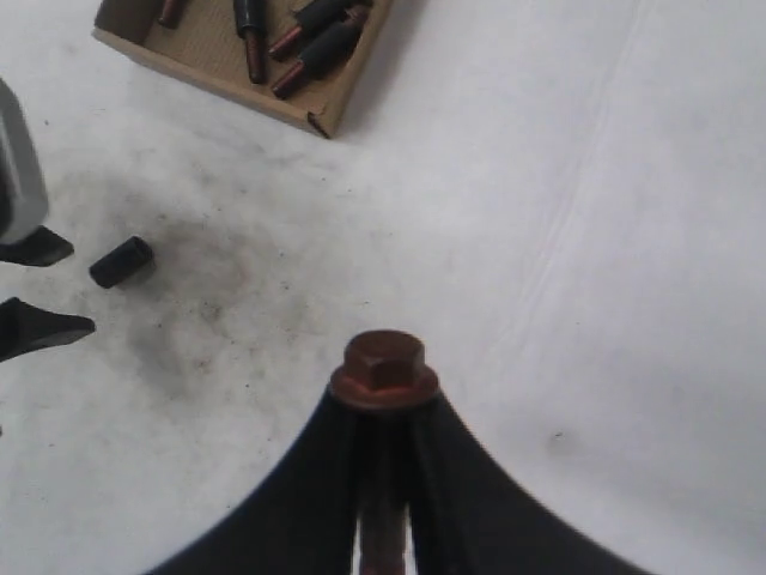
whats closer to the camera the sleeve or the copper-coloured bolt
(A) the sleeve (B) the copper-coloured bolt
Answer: (B)
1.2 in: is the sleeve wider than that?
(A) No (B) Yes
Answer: (A)
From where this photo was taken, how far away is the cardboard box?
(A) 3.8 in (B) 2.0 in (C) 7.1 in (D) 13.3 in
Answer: (D)
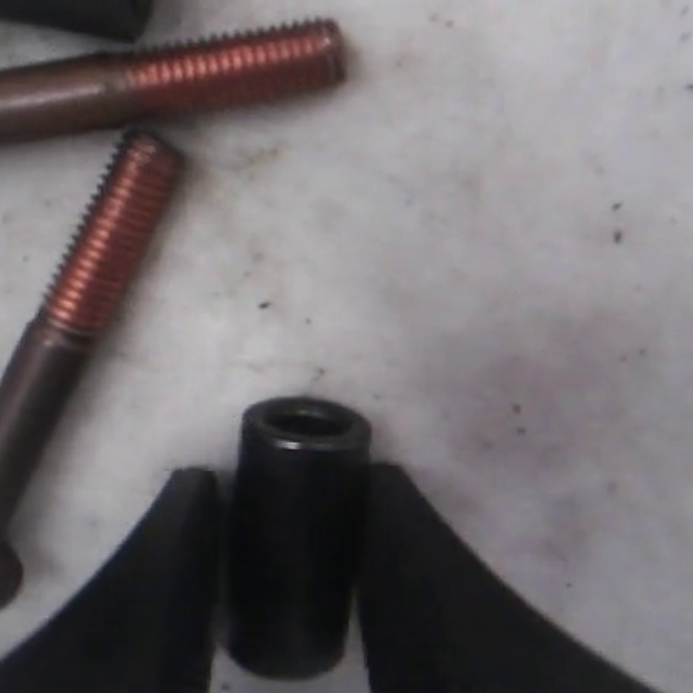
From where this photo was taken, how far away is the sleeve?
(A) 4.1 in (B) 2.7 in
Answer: (A)
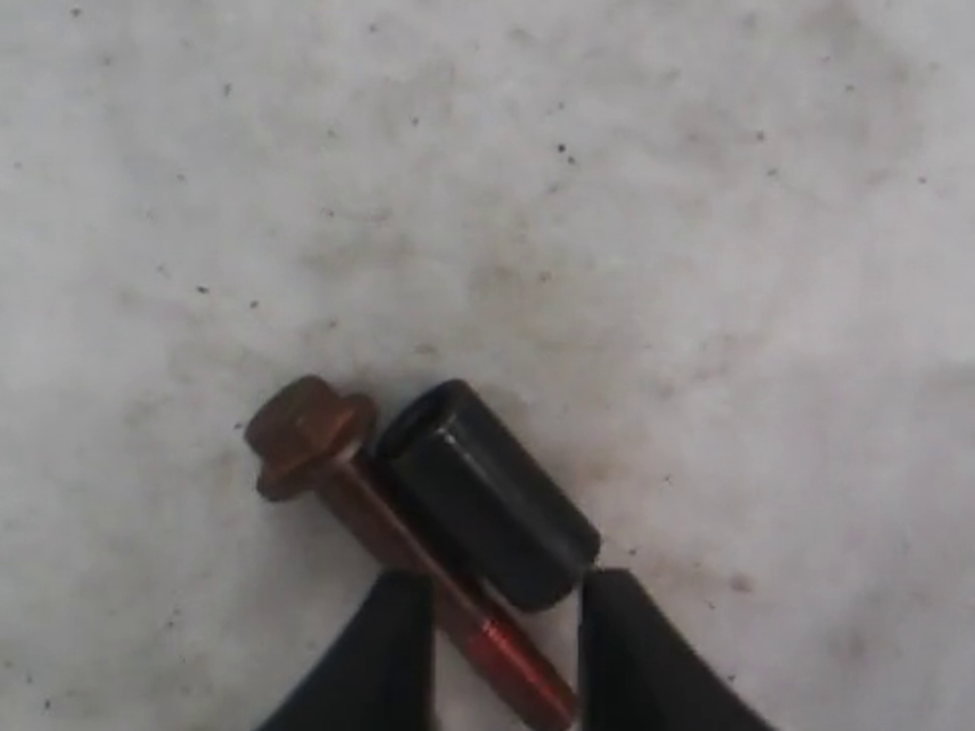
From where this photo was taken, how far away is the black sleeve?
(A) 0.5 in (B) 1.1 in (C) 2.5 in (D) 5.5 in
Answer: (D)
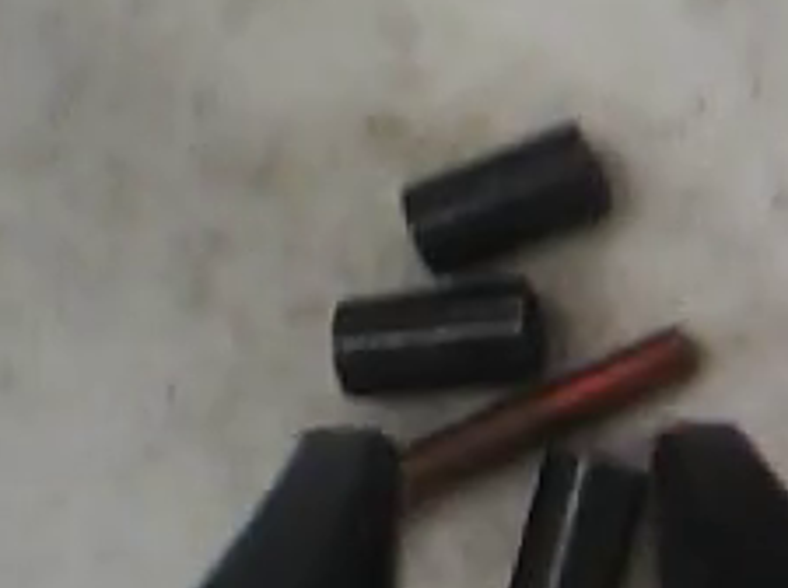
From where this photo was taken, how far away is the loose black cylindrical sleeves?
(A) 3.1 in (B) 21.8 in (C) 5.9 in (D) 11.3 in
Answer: (D)
